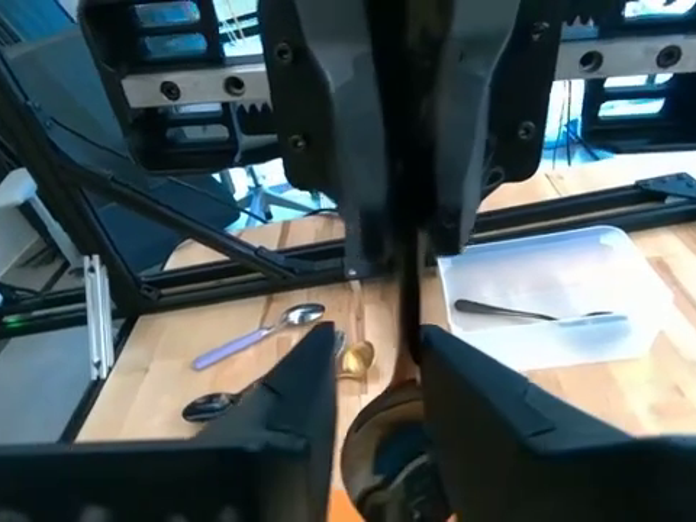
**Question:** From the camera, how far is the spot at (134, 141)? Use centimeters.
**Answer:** Around 15.1 cm

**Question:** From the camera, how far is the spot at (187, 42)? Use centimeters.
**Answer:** Around 14.5 cm

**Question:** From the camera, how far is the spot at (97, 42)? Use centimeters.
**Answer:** Around 13.3 cm

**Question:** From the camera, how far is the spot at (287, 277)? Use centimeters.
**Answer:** Around 61.2 cm

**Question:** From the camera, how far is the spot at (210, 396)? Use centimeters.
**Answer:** Around 48.8 cm

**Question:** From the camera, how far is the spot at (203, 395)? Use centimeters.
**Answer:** Around 50.4 cm

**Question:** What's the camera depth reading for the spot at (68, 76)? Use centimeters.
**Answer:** Around 160.1 cm

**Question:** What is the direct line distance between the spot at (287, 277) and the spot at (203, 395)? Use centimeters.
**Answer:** Around 18.1 cm

